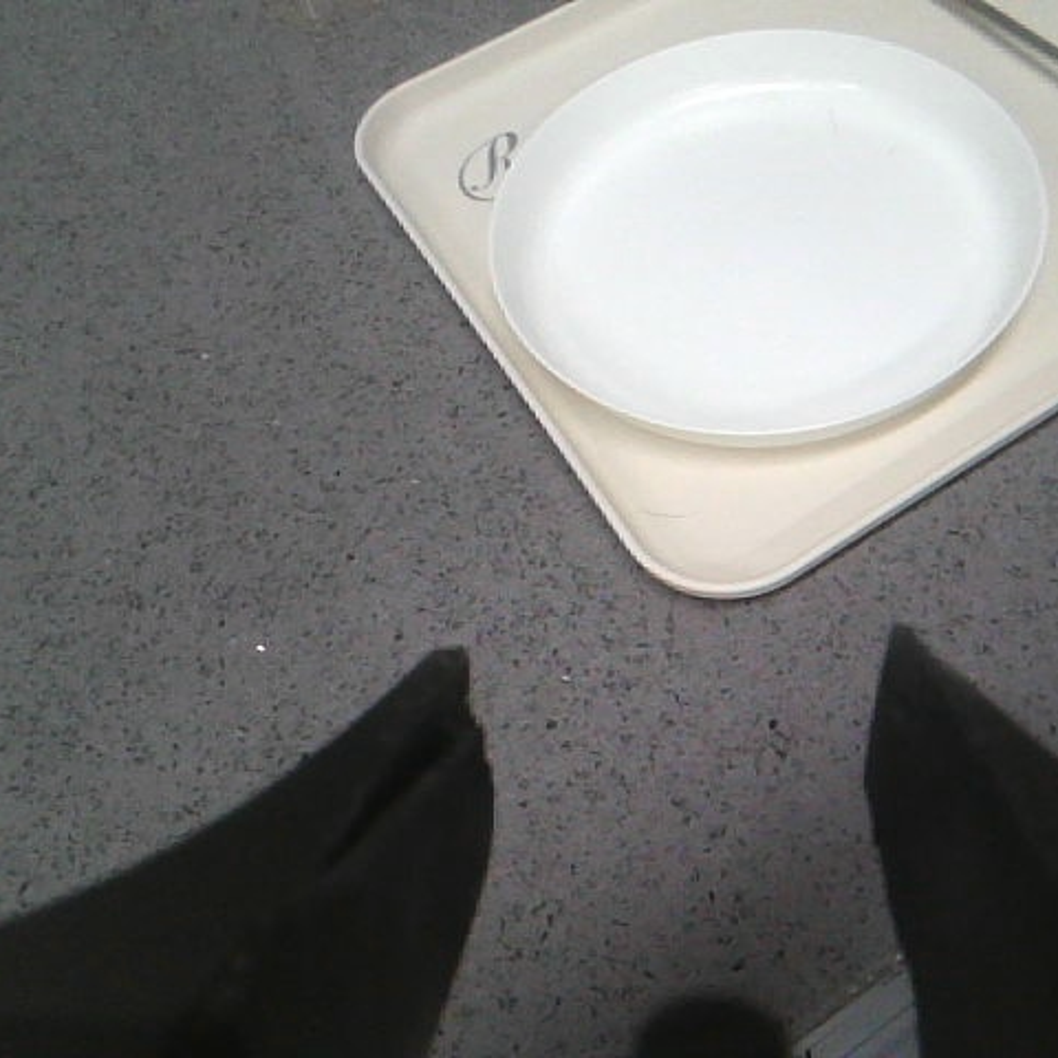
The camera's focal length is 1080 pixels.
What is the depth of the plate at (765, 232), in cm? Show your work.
True span: about 18.2 cm
Opposite edges: (490, 238), (1043, 238)
Span in the image = 1043 - 490 = 553 px
Distance from the camera = focal length * true span / span in the image = 1080 * 18.2 / 553 = 35.5 cm
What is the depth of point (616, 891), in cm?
26.8
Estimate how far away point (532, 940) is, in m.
0.265
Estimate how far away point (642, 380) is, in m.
0.347
